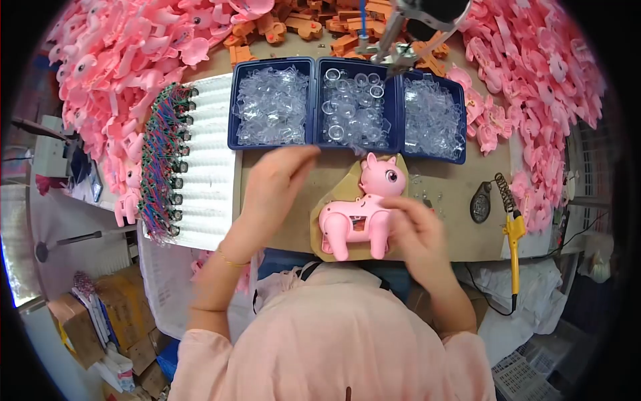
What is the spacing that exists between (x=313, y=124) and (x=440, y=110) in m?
0.236

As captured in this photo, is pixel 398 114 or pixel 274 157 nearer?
pixel 274 157

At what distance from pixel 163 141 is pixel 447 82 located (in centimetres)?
57.5

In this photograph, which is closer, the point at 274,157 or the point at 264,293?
the point at 274,157

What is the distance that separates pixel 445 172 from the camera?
0.368 m

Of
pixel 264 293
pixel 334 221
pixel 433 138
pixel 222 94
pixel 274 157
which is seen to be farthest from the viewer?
pixel 264 293

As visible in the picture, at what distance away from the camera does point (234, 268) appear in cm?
25.4

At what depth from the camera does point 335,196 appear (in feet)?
1.066

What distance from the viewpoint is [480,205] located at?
358 mm

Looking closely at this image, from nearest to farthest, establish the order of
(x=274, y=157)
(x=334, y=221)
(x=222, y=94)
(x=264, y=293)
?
(x=274, y=157)
(x=334, y=221)
(x=222, y=94)
(x=264, y=293)

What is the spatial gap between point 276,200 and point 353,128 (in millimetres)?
188

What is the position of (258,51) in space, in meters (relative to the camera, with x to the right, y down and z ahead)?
(-0.124, -0.344, 0.355)

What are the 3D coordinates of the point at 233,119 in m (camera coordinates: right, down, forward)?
(-0.137, -0.145, 0.310)

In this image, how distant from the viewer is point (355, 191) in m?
0.321

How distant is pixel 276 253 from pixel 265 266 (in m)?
0.043

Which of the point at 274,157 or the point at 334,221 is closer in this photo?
the point at 274,157

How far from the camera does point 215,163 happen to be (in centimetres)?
36.5

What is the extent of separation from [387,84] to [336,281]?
1.231 feet

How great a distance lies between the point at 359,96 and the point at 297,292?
1.156 ft

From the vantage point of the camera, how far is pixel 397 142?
30.5cm

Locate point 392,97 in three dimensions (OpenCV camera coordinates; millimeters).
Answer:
(135, -184, 302)

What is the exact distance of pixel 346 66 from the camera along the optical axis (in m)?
0.314

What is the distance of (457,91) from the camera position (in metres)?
0.283
